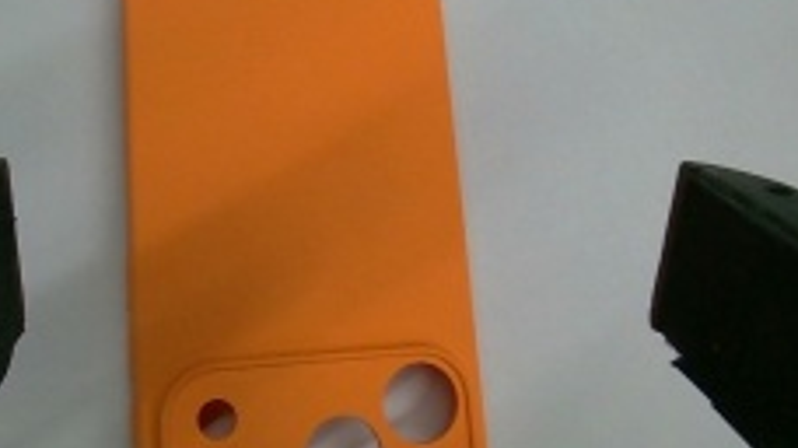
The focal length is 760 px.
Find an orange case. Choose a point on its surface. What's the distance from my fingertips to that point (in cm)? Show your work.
Where the fingertips would meet: pixel (358, 213), depth ~ 11.2 cm
Orange case: pixel (299, 236), depth ~ 16.5 cm
Ahead = object depth - fingertip depth = 16.5 - 11.2 = 5.3 cm
Right of the fingertips ~ -0.8 cm
Down from the fingertips ~ 0.6 cm
Straight-line distance = sqrt(ahead**2 + right**2 + down**2) = sqrt(5.3**2 + (-0.8)**2 + 0.6**2) = 5.4 cm
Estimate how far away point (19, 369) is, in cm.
15.6
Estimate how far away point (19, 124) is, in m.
0.164
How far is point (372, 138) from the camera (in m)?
0.174
